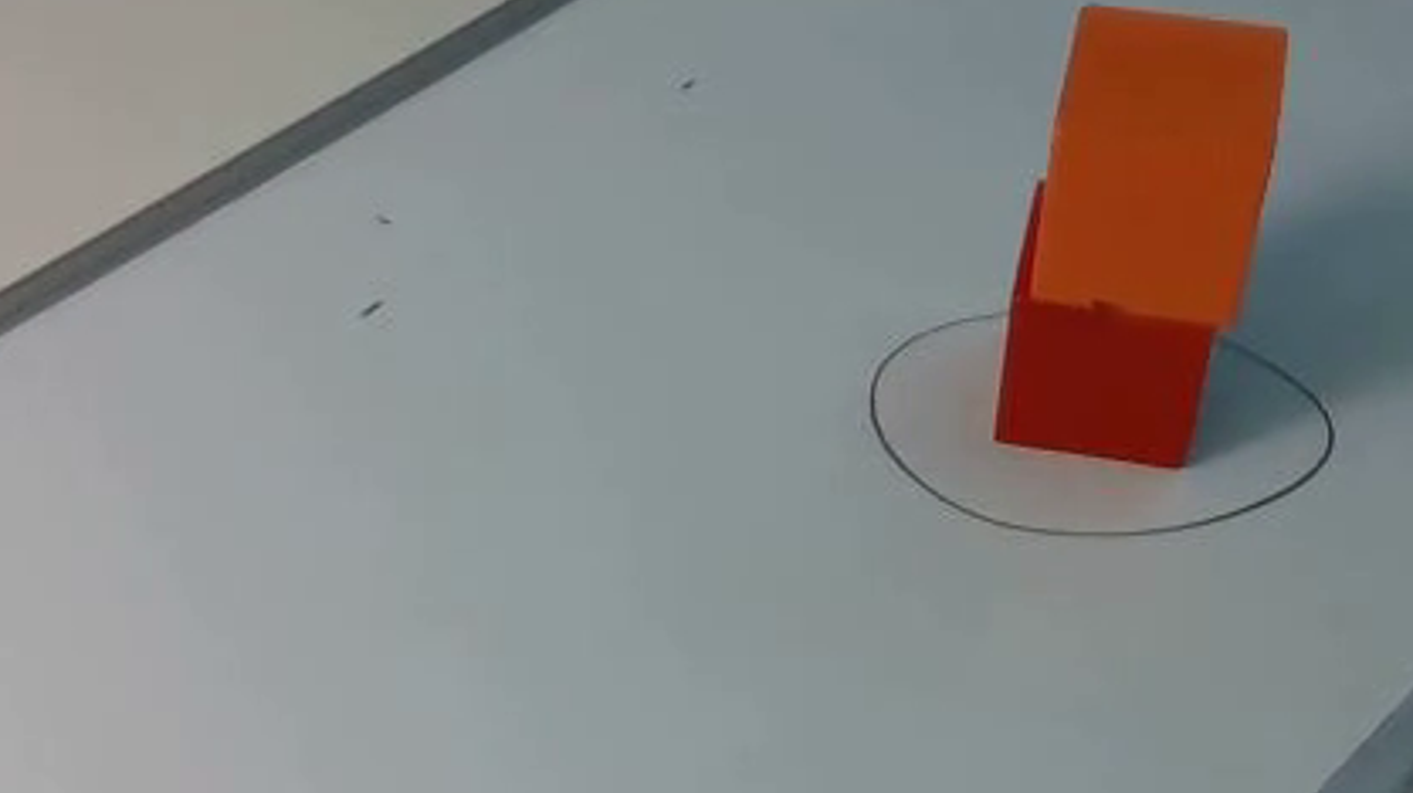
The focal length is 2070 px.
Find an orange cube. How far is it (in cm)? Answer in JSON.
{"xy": [1167, 160], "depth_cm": 46.7}
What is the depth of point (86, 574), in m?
0.524
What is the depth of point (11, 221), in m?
0.630
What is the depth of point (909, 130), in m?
0.637
